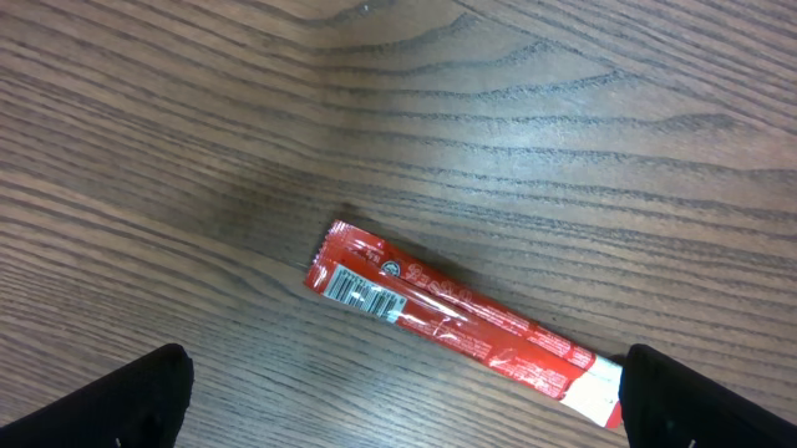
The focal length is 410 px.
Query: Looking at the image, how far left or right of the fingertips is the red stick packet at (346, 278) in m?
Result: Left by 0.021 m
Query: How much approach distance remains between the fingertips and the red stick packet at (346, 278) in m?
Result: 0.071 m
